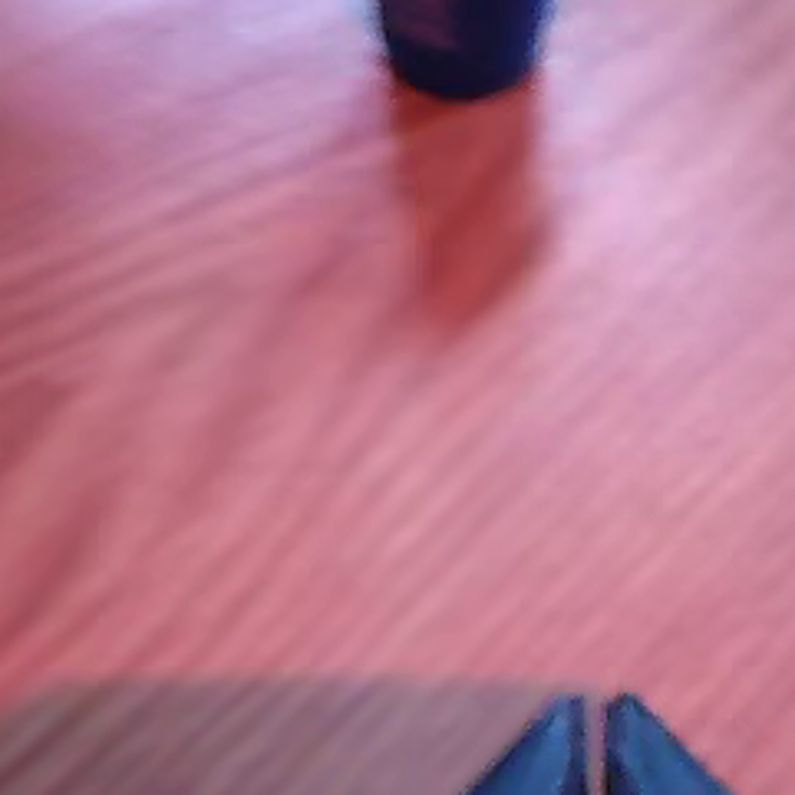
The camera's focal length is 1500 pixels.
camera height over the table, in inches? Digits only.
6.1
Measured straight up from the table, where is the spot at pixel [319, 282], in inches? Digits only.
0.0
